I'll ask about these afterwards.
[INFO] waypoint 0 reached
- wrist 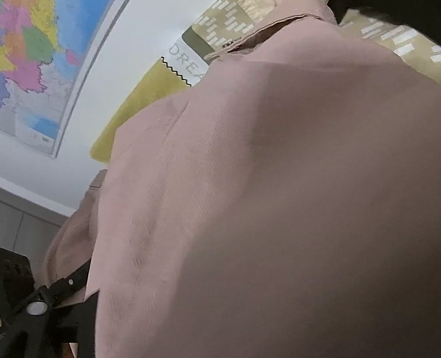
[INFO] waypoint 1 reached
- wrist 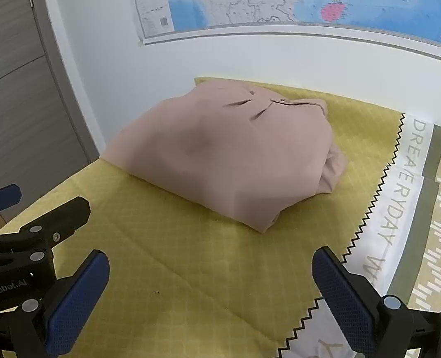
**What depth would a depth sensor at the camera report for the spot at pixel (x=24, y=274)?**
From the viewpoint of this photo, the spot at pixel (x=24, y=274) is 83 millimetres away.

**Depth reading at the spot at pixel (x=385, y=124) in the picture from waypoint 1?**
Judging by eye, the spot at pixel (x=385, y=124) in the picture from waypoint 1 is 292 millimetres from the camera.

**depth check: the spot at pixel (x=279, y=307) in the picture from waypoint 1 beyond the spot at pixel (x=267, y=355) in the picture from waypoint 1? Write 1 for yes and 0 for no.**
1

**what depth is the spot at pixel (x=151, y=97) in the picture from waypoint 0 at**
The spot at pixel (x=151, y=97) in the picture from waypoint 0 lies at roughly 362 millimetres from the camera.

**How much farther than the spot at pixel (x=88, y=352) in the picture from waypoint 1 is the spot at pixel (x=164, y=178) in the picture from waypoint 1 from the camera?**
Subtracting the depth of the spot at pixel (x=88, y=352) in the picture from waypoint 1 from that of the spot at pixel (x=164, y=178) in the picture from waypoint 1 gives 120 millimetres.

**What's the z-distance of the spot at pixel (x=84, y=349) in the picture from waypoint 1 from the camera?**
The spot at pixel (x=84, y=349) in the picture from waypoint 1 has a depth from the camera of 157 millimetres.

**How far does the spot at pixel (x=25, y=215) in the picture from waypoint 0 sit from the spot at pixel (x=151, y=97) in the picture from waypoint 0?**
As the crow flies, the spot at pixel (x=151, y=97) in the picture from waypoint 0 to the spot at pixel (x=25, y=215) in the picture from waypoint 0 is 1285 millimetres.

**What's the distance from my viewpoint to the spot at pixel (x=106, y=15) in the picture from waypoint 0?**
Seen from the camera, the spot at pixel (x=106, y=15) in the picture from waypoint 0 lies at a depth of 273 millimetres.

